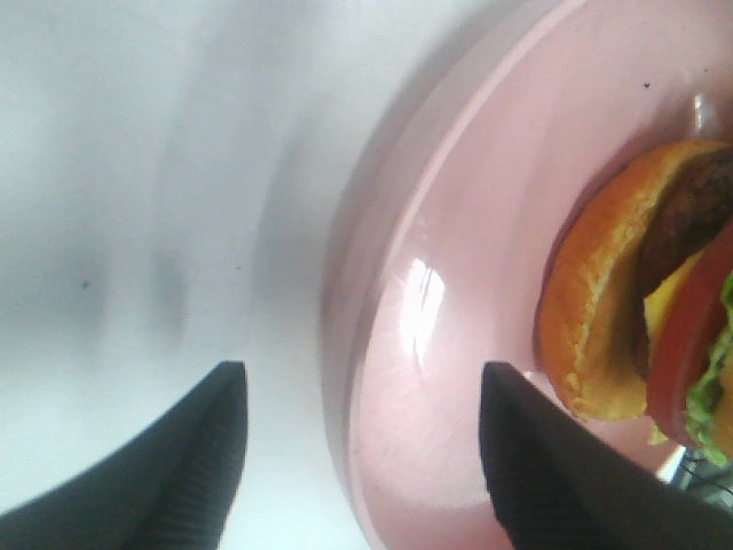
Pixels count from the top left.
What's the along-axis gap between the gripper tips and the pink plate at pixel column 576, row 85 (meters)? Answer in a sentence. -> Moving straight along its axis, the tool tip reaches the level of the pink plate at pixel column 576, row 85 after 0.085 m.
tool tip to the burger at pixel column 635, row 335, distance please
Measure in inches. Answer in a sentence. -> The gap between the jaw tips and the burger at pixel column 635, row 335 is about 4.4 in.
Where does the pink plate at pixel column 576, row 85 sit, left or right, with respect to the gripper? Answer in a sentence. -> The side of the gripper that the pink plate at pixel column 576, row 85 is on is the right.
